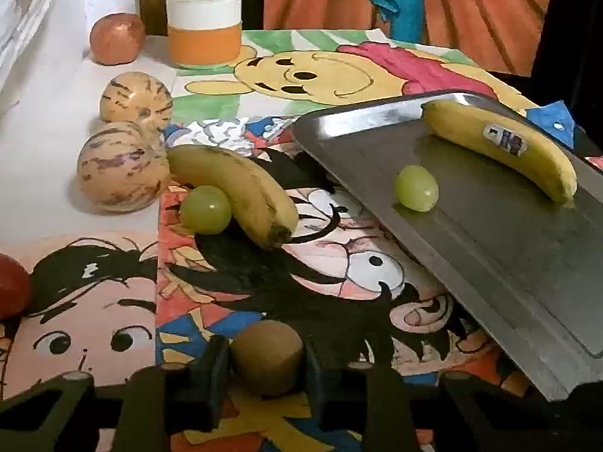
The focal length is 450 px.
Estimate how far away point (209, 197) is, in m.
0.223
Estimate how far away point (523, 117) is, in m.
0.328
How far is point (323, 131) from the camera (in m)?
0.318
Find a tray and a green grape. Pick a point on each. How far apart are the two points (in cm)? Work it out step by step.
Tray: pixel (557, 282), depth: about 20.7 cm
Green grape: pixel (205, 209), depth: about 22.2 cm
Offset across the image: about 19.3 cm
Depth offset = 22.2 - 20.7 = 1.5 cm
Total distance = sqrt(offset across the image^2 + depth offset^2) = sqrt(19.3^2 + 1.5^2) = 19.4 cm
